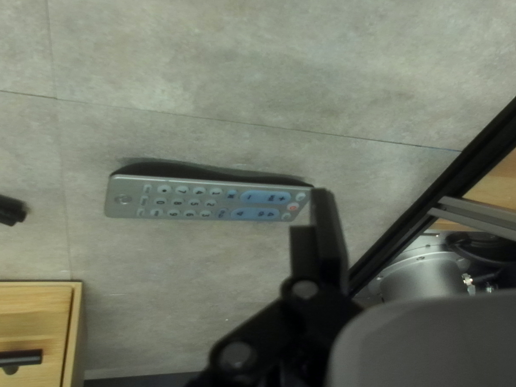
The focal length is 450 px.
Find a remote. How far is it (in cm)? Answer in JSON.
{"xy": [158, 190], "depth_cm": 30.3}
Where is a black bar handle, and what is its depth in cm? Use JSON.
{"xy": [8, 359], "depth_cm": 35.9}
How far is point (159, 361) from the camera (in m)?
0.71
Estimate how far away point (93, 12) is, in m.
0.22
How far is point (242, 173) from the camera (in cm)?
34.5
